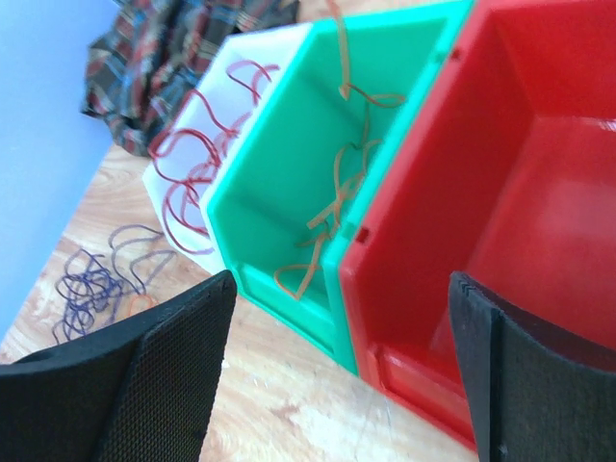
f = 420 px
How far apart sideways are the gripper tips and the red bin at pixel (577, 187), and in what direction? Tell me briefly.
Roughly 11.3 centimeters to the right for the red bin.
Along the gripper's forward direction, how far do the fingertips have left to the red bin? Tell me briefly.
Looks like 6.6 centimeters.
